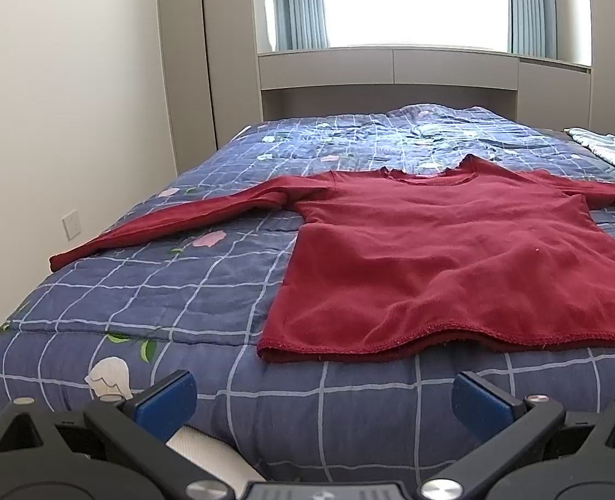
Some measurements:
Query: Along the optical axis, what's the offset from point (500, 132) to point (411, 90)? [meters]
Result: 0.94 m
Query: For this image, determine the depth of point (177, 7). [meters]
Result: 1.85 m
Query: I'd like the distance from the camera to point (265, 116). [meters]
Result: 2.13 m
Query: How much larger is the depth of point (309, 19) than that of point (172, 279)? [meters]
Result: 1.80 m
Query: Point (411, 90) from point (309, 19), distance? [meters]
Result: 0.81 m
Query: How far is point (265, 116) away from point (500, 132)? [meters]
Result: 1.37 m
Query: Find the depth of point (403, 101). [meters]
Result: 2.08 m
